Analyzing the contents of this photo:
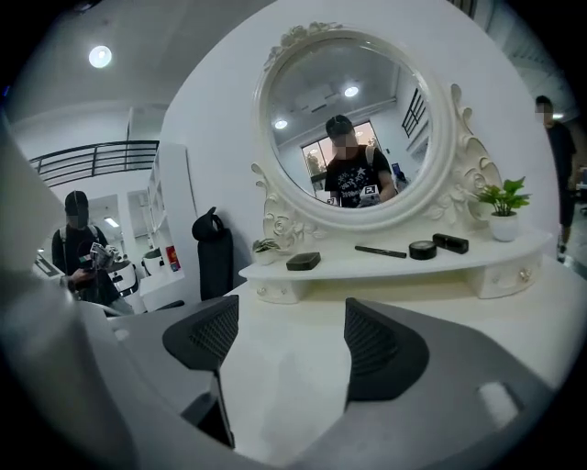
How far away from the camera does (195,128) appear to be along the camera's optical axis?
0.800 m

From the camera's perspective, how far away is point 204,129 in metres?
0.732

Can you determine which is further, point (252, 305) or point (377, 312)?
point (252, 305)

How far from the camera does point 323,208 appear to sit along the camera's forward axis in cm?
33.5

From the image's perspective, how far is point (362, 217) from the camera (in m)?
0.287

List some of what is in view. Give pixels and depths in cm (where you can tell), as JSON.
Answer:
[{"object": "black square compact", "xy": [304, 261], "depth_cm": 29.5}, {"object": "short black tube", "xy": [450, 241]}, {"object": "oval mirror", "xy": [349, 129]}, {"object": "round black compact", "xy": [423, 250]}, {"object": "thin dark pencil", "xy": [380, 251], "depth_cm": 25.6}]

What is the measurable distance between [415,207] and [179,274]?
60.67 inches

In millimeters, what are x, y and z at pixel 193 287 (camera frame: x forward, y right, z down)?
(912, -758, 436)

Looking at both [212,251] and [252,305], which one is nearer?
[252,305]

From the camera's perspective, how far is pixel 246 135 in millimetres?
529

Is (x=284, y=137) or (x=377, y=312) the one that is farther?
(x=284, y=137)

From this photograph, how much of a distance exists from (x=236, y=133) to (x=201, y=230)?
56.9 centimetres

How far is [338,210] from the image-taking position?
317 millimetres

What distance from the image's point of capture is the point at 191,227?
3.220 ft

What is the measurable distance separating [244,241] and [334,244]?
1.642ft

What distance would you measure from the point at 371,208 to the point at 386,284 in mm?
182

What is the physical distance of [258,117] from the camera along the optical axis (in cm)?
37.1

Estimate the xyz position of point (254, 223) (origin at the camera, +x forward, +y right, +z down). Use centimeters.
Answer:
(63.0, -17.0, -4.0)
